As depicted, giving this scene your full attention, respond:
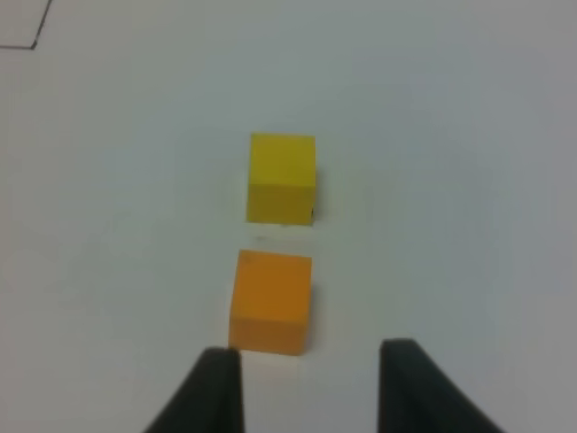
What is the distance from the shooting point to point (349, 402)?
14.80 inches

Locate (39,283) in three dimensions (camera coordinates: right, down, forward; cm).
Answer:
(-14.4, 3.8, 40.5)

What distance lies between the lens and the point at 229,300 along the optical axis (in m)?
0.408

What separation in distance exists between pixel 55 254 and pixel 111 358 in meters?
0.079

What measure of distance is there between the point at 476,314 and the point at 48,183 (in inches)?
10.96

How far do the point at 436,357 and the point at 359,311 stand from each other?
0.050 meters

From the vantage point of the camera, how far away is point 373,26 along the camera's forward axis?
572mm

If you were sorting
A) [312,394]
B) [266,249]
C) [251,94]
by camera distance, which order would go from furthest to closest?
[251,94], [266,249], [312,394]

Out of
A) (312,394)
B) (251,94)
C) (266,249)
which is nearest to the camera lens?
(312,394)

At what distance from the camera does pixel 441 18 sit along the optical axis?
58.5cm

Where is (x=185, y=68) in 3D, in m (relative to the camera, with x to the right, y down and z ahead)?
(-0.078, -0.112, 0.526)

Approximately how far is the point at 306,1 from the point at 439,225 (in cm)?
24.3

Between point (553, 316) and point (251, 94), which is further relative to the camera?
point (251, 94)

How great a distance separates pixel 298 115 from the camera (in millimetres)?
504

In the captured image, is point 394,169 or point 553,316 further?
point 394,169

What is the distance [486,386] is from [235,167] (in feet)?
0.683

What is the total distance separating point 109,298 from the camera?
0.403 metres

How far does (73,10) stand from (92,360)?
30.6 cm

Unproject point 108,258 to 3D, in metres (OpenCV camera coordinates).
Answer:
(-0.108, 0.025, 0.418)

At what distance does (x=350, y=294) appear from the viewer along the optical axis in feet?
1.366

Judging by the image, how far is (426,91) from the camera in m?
0.530

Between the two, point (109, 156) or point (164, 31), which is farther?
point (164, 31)

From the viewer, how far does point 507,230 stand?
45.5 cm
